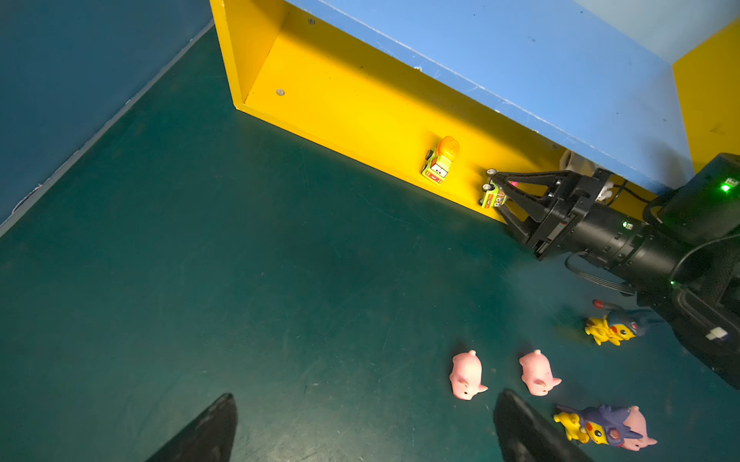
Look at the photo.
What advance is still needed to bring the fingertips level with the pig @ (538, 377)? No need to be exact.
~14cm
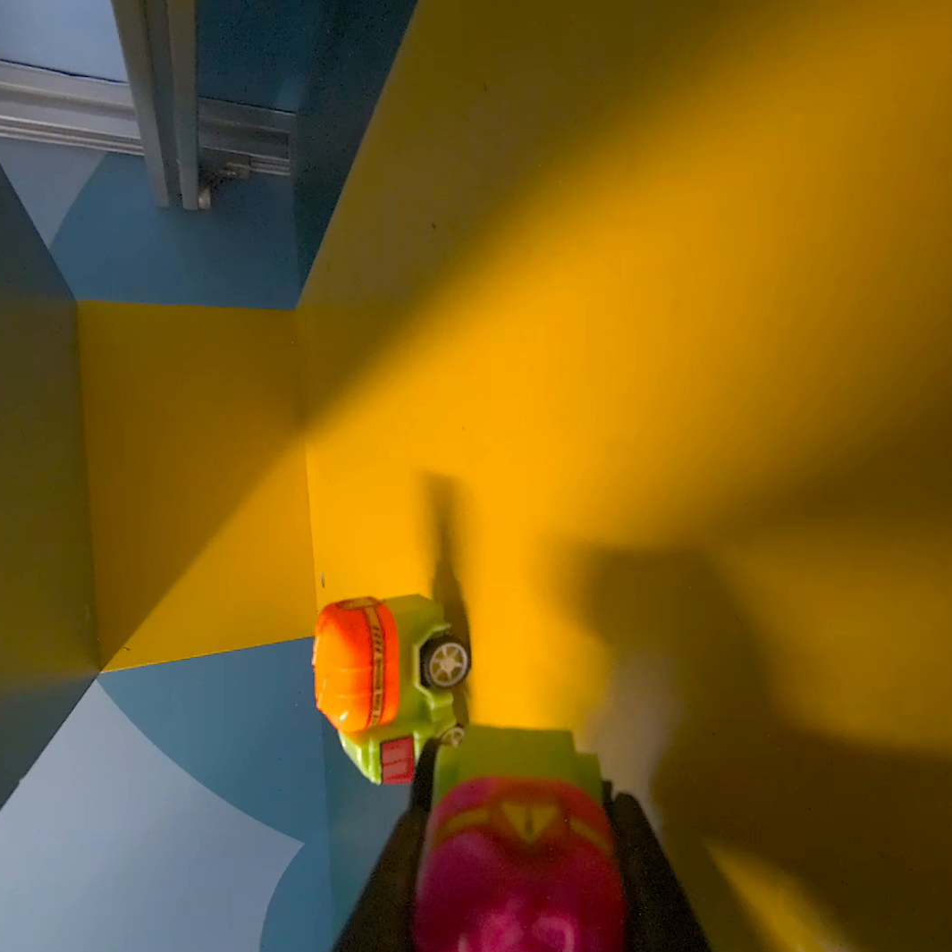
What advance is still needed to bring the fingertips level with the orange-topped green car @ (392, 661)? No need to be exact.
~6cm
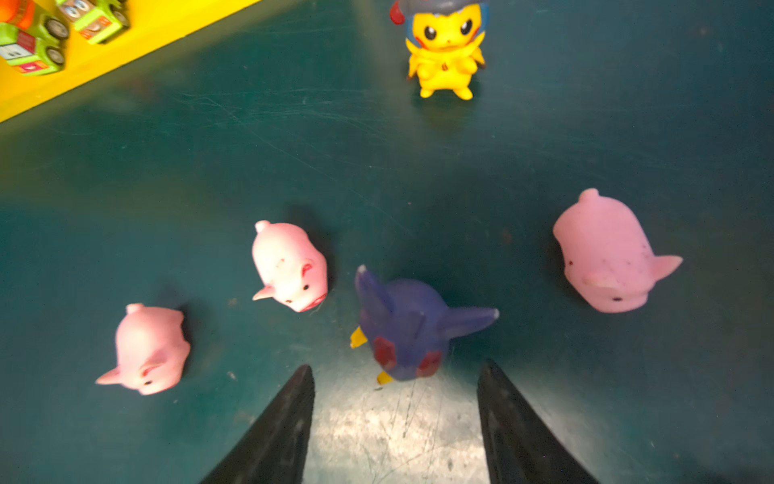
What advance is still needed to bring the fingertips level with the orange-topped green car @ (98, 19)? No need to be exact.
~17cm
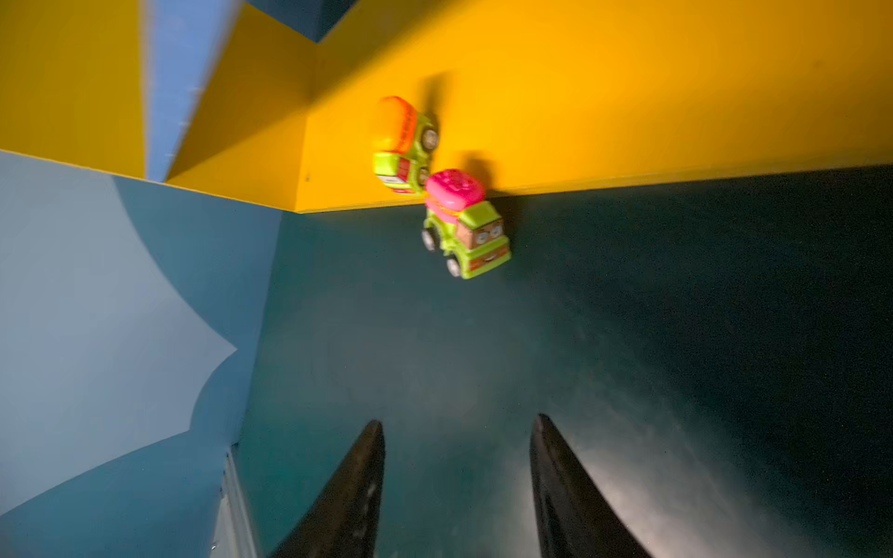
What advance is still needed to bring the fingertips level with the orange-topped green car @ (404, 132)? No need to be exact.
~13cm
